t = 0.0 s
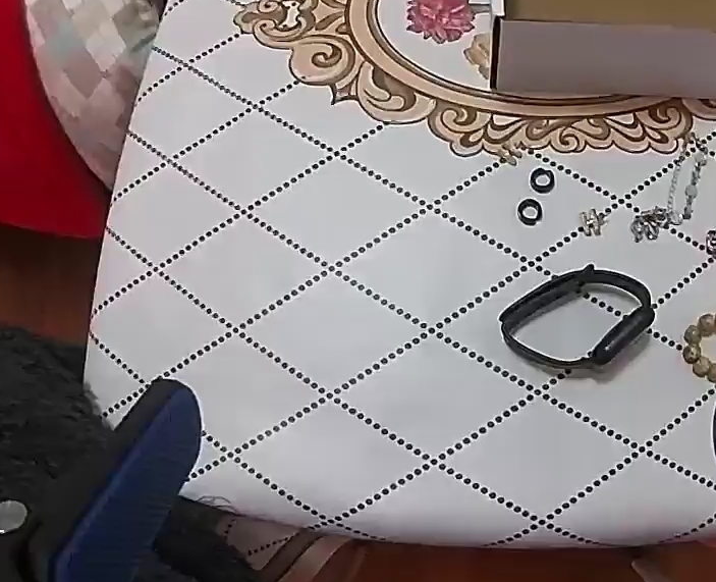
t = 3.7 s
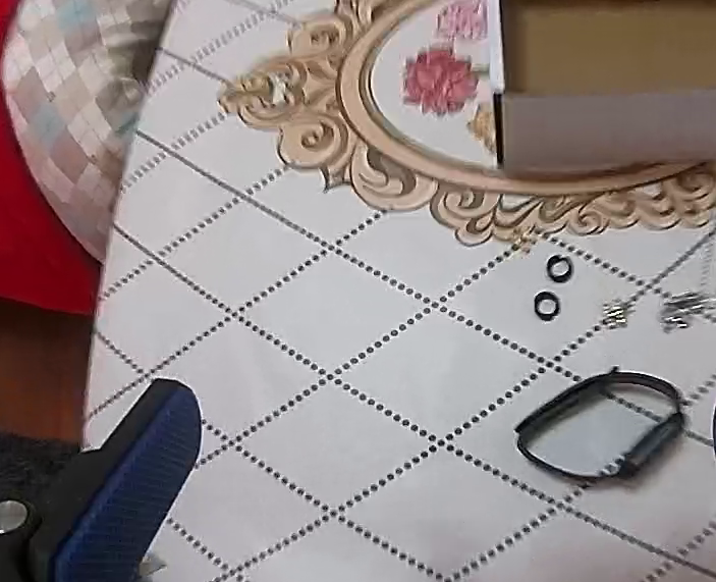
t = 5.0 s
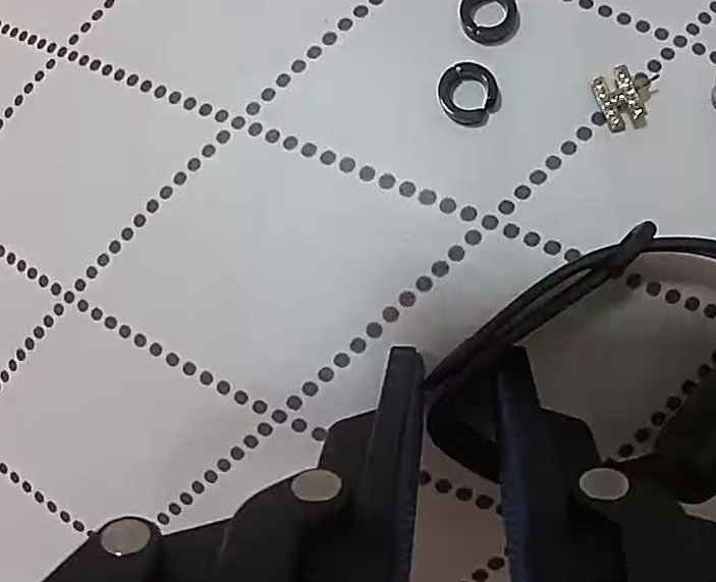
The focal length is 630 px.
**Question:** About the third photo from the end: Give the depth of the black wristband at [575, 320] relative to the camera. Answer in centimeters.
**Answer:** That's 30.9 cm.

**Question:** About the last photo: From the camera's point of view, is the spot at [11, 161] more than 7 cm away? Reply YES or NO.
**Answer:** YES

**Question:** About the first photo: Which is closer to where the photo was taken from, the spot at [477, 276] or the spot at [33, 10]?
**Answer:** The spot at [477, 276] sits closer.

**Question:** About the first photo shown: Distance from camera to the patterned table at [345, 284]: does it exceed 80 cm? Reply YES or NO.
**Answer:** NO

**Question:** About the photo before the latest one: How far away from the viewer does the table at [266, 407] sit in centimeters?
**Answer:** That's 31.1 cm.

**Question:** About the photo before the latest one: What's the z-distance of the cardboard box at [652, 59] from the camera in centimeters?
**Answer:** Looks like 31.0 cm.

